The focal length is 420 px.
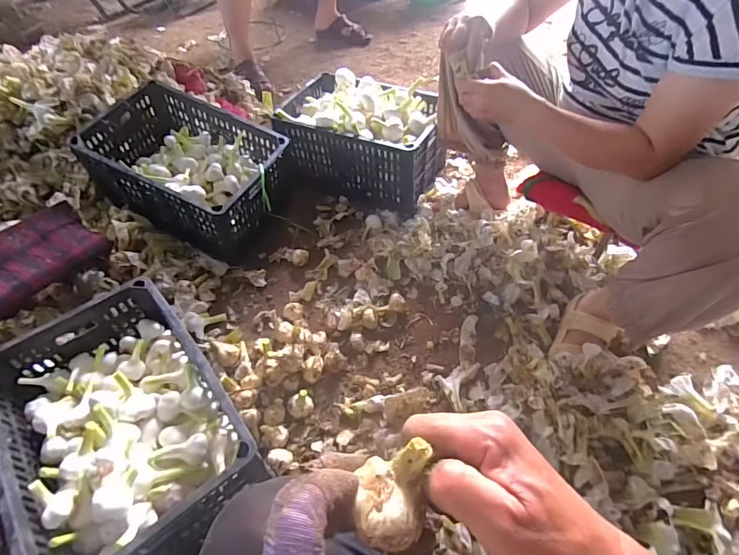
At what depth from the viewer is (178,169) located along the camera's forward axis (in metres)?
1.126

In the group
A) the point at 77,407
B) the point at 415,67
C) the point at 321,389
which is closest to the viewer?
the point at 77,407

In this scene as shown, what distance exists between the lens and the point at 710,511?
71.0 cm

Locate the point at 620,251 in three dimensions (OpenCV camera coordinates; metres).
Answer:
(0.615, -0.064, 1.019)

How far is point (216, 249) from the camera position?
3.652 feet

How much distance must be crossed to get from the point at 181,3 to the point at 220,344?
214.8 cm

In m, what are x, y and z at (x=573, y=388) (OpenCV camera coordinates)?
(0.387, 0.210, 0.795)

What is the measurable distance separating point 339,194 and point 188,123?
18.48 inches

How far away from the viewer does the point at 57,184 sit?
117.5 centimetres

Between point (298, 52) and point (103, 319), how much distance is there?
1580mm

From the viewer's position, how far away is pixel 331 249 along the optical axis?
1107 millimetres

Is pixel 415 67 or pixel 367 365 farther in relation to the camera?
pixel 415 67

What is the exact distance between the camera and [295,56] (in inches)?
74.84

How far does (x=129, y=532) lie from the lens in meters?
0.583

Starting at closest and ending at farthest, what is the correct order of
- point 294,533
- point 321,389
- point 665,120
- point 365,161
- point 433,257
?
1. point 294,533
2. point 665,120
3. point 321,389
4. point 433,257
5. point 365,161

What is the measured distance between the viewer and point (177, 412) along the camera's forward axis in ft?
2.393

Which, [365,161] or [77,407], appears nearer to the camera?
[77,407]

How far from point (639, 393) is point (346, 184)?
0.868 m

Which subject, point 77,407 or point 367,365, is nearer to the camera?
point 77,407

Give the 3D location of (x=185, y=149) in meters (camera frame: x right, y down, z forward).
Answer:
(-0.503, -0.350, 1.172)

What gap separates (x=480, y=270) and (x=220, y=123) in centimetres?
79.3

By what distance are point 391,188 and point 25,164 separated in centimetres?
98.5

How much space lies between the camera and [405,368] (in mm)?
917
